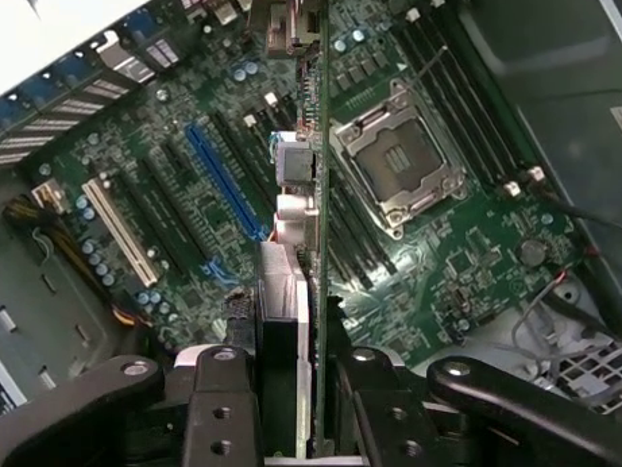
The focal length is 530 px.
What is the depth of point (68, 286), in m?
0.351
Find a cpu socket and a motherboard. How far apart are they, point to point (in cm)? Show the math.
Cpu socket: pixel (396, 158), depth: about 38.6 cm
Motherboard: pixel (167, 189), depth: about 38.4 cm
Difference in the image plane: about 16.7 cm
Depth difference = 38.6 - 38.4 = 0.2 cm
Straight-line distance = sqrt(difference in the image plane^2 + depth difference^2) = sqrt(16.7^2 + 0.2^2) = 16.7 cm
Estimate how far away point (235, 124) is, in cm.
38.2
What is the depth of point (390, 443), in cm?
7.9
